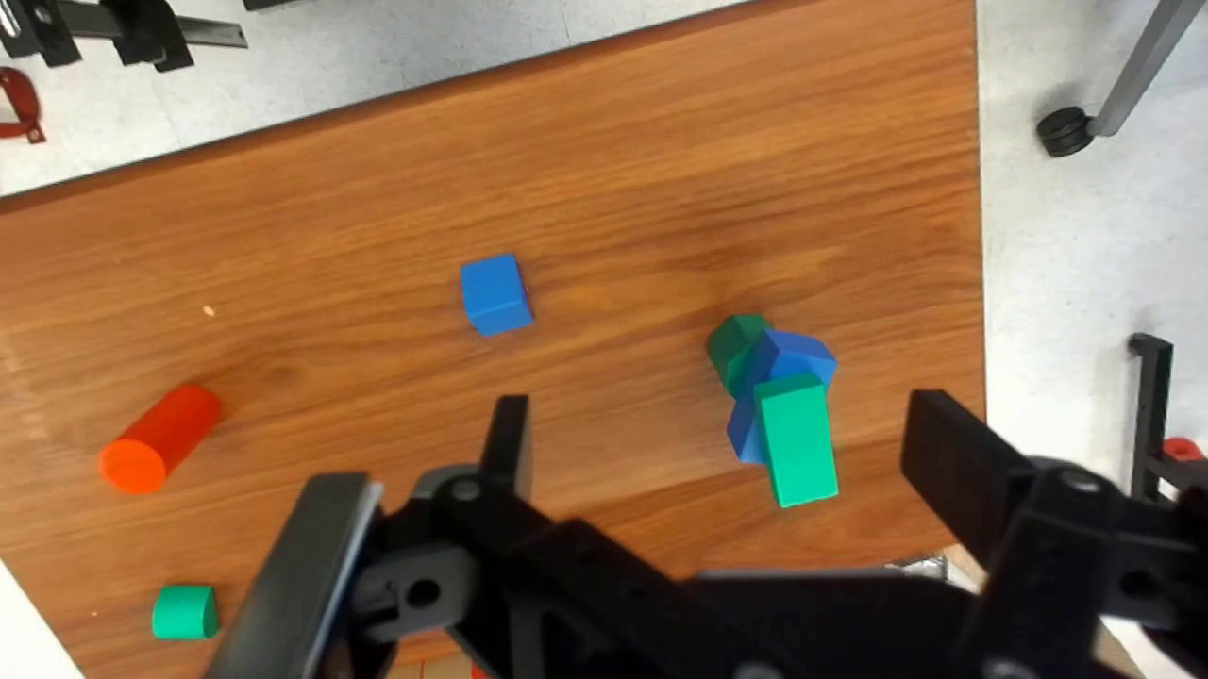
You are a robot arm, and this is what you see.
1. vertically in the picture, does the green block at <790, 397> go down or up to reach the blue block at <493, 290>?
up
2. Can you tell me if the blue block at <493, 290> is right or left of the green block at <790, 397> in this shot?
left
3. Is the blue block at <493, 290> narrow enough relative to a 1.3 cm gripper opening?
no
4. Is the green block at <790, 397> narrow enough to fit in the gripper, which opens to 7 cm?
yes
